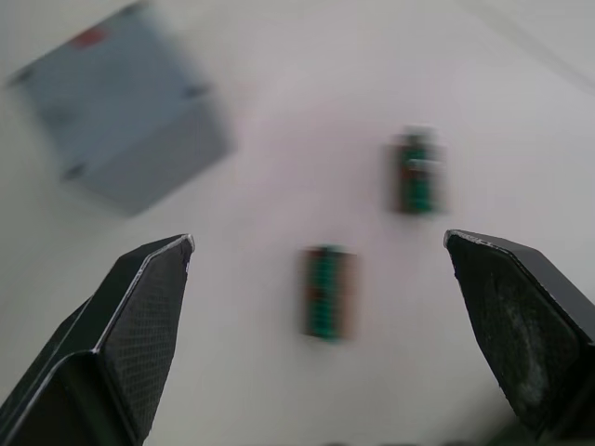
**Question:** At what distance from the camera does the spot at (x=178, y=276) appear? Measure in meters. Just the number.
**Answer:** 0.092

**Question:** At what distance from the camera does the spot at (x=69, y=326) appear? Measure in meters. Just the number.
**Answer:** 0.061

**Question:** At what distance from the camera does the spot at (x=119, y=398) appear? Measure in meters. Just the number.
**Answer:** 0.061

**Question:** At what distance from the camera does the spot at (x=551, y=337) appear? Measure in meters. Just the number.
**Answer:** 0.062

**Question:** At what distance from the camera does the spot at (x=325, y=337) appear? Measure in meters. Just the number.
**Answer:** 0.169

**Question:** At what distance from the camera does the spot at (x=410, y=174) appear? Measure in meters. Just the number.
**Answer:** 0.195

